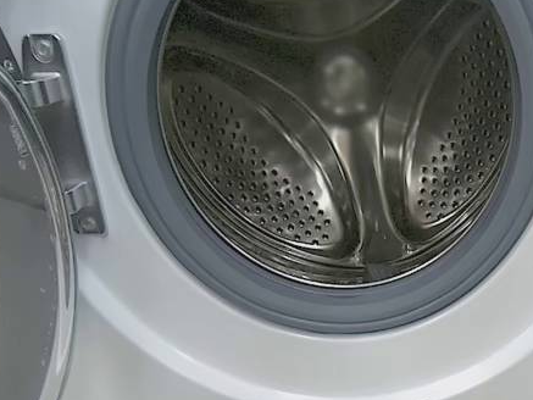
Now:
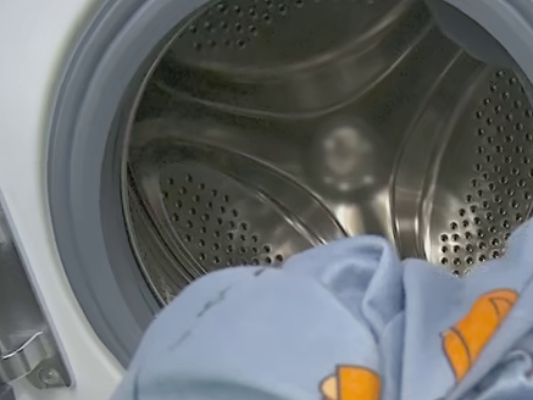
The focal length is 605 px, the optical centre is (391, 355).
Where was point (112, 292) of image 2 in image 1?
[152, 165]
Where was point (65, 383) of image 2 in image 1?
[99, 230]
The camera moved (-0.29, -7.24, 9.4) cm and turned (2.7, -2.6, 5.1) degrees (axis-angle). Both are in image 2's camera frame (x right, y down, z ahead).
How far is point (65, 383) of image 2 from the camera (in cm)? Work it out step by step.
Match in image 1: (99, 230)
Lens distortion: small
Without the rotation = (99, 230) rotated by (-2.7, 2.6, -5.1) degrees = (126, 286)
Disparity in y = 286 - 383 = -97 px
Pixels from centre = 286 - 355 = -69 px
Depth = (focal length × move down - pixels from centre × move ahead) / disparity = (605 × (-7.24) - (-69) × 9.4) / (-97) = (-4380.2 - (-648.6)) / (-97) = -3731.6 / (-97) = 38.5 cm
